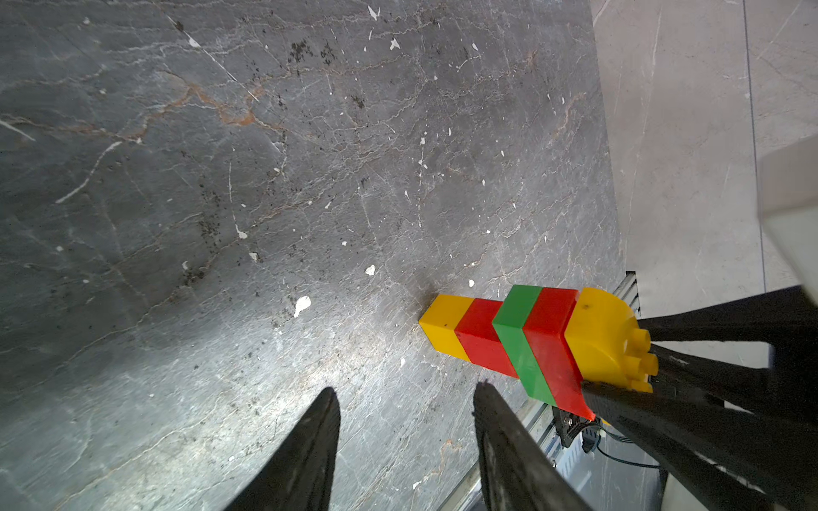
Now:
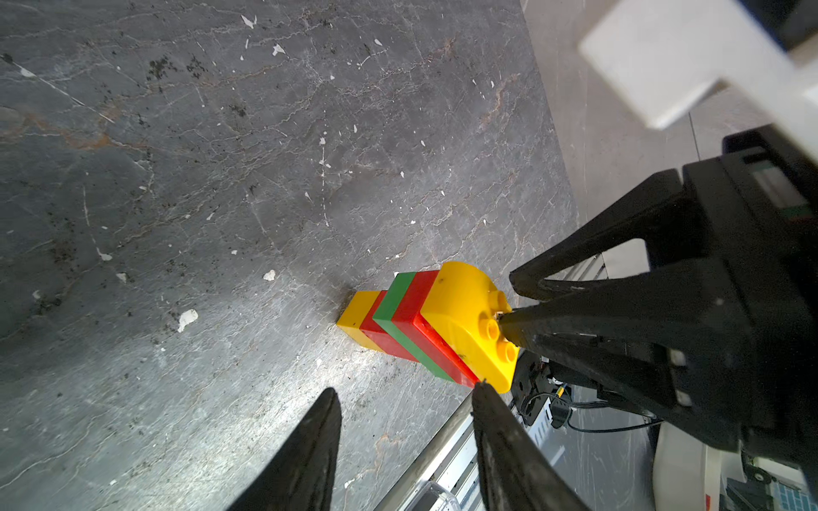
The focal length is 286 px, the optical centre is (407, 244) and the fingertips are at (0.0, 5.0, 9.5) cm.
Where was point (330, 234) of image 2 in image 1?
[422, 235]
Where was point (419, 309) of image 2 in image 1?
[562, 329]
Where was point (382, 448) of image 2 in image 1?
[445, 453]
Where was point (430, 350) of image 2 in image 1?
[554, 370]
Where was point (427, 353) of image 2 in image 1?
[543, 370]
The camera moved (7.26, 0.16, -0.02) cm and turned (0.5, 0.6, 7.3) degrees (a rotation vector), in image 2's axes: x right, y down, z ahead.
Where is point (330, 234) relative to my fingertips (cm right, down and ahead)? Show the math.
Match in image 1: (422, 235)
Lens distortion: small
Without the rotation = (422, 235) rotated by (-0.5, -0.6, -7.3) degrees = (418, 236)
Parallax in x = 418 - 330 = 88 px
Pixels from centre = 418 - 407 = 11 px
Depth = (focal length × move right - pixels from centre × move ahead) / parallax = (286 × 7.26 - 11 × (-0.02)) / 88 = (2076.36 - (-0.22)) / 88 = 2076.58 / 88 = 23.6 cm
Right of the camera = (x - centre x) × depth / focal length = (330 - 407) × 23.6 / 286 = -6.4 cm
Down from the camera = (y - centre y) × depth / focal length = (234 - 244) × 23.6 / 286 = -0.8 cm
From the fingertips = (right, down, depth) - fingertips = (-6.4, -0.8, 23.6) - (0.0, 5.0, 9.5) = (-6.4, -5.8, 14.1) cm
If I closed now, would that point be between the fingertips? no
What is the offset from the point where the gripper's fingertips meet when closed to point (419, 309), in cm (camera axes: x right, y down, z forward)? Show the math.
Match in image 1: (562, 329)
Lens distortion: small
Without the rotation = (562, 329) rotated by (-0.5, -0.6, -7.3) degrees = (568, 311)
Parallax in x = 568 - 419 = 149 px
Pixels from centre = 568 - 407 = 161 px
Depth = (focal length × move right - pixels from centre × move ahead) / parallax = (286 × 7.26 - 161 × (-0.02)) / 149 = (2076.36 - (-3.22)) / 149 = 2079.58 / 149 = 14.0 cm
Right of the camera ≈ 0.6 cm
Down from the camera ≈ 3.0 cm
From the fingertips = (right, down, depth) - fingertips = (0.6, 3.0, 14.0) - (0.0, 5.0, 9.5) = (0.6, -2.0, 4.5) cm
If I closed now, would that point be between the fingertips? no
